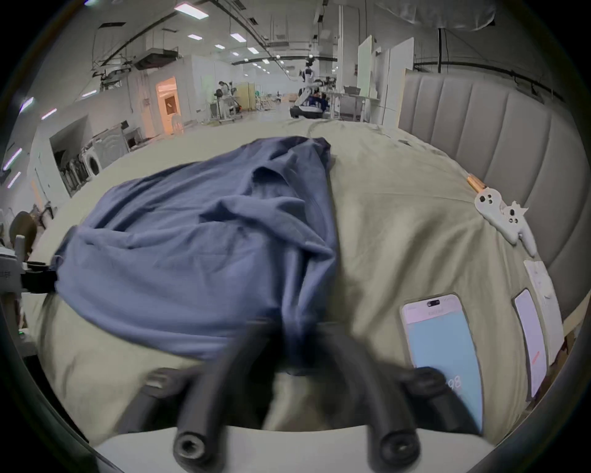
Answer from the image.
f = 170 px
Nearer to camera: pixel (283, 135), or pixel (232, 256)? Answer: Pixel (232, 256)
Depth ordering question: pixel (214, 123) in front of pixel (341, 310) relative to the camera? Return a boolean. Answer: False
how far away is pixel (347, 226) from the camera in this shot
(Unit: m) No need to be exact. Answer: 0.18 m
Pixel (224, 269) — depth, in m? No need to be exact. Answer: 0.13 m
